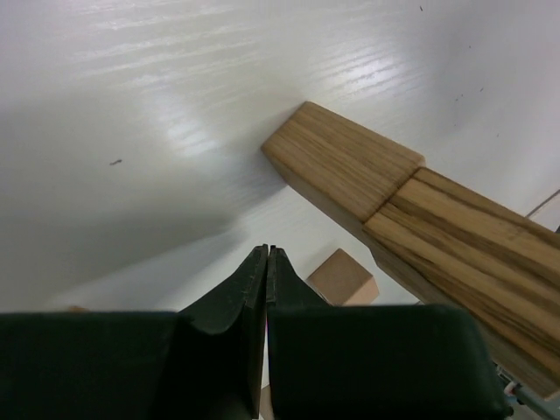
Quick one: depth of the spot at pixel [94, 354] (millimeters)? ~32 millimetres
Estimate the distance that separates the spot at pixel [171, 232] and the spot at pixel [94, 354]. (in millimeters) ~111 millimetres
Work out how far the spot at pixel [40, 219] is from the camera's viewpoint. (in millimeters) ~107 millimetres
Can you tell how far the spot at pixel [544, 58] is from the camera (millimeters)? ~261 millimetres
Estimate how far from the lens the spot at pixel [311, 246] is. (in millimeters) ~204 millimetres
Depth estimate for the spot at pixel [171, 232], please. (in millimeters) ~139 millimetres
